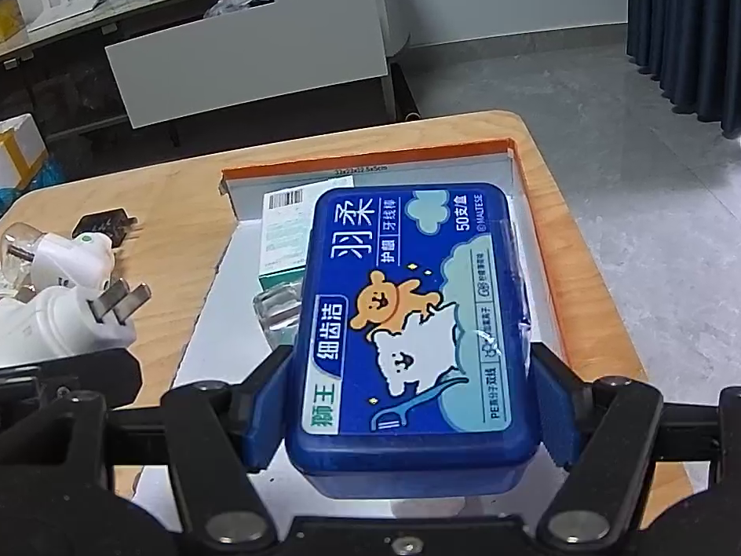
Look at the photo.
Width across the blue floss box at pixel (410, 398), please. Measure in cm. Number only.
5.1
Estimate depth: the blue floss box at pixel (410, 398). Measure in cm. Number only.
11.5
